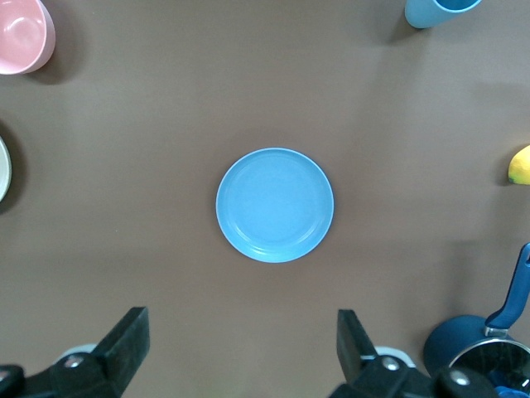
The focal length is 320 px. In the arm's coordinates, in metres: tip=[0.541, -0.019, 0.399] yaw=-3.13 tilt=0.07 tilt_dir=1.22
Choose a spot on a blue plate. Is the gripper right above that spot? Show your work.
Blue plate: at (275, 206)
Going straight down, the gripper lands at: (263, 194)
Error right in the image ≈ 0.020 m
Error up in the image ≈ -0.020 m
Image right, in the arm's axes = (cos(yaw), sin(yaw)) = (cos(-3.13), sin(-3.13)) = (-1.000, -0.012)
Image up, in the arm's axes = (-sin(yaw), cos(yaw)) = (0.012, -1.000)
Move = error right × image right + error up × image up = 0.020 × (-1.000, -0.012) + (-0.020) × (0.012, -1.000) = (-0.020, 0.020) m
Goal = tip + move = (0.541, -0.019) + (-0.020, 0.020) = (0.521, 0.001) m
Length of the move = √((-0.020)² + 0.020²) = 0.028 m
Lined up (within 0.02 m)? 0.028 ≥ 0.02, so no
